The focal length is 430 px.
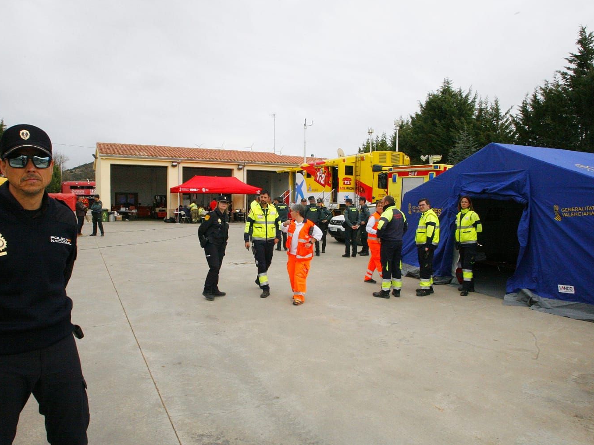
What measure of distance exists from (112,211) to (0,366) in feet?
99.4

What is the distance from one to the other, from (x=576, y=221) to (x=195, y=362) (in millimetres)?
6246

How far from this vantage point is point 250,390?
3.95m

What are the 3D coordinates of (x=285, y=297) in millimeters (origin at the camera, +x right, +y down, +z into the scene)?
(-211, 1341, 7631)

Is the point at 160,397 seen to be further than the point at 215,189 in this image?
No

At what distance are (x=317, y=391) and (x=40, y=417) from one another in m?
2.32

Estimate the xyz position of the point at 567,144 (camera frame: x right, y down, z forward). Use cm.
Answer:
(954, -275, 1546)

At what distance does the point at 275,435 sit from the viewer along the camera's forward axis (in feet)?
10.5

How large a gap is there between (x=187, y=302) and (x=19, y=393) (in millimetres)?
5274

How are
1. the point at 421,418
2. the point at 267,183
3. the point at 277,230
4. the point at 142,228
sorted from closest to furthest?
the point at 421,418, the point at 277,230, the point at 142,228, the point at 267,183

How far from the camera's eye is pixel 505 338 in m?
5.68

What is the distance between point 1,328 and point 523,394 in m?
4.23

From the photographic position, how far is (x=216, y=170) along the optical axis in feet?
113

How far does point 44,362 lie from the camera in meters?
1.98

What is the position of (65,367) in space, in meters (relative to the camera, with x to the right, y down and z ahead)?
(-1.13, 0.71, 2.06)

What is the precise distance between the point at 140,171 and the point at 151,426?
34159mm

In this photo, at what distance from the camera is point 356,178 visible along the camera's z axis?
1589cm

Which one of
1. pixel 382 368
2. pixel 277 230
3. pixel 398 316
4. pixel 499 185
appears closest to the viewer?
pixel 382 368

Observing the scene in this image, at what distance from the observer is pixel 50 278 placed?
2.06 meters

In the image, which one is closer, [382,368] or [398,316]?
[382,368]

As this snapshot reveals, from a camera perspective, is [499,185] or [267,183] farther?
[267,183]

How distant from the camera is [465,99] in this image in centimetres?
2654

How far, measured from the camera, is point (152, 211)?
33766 mm
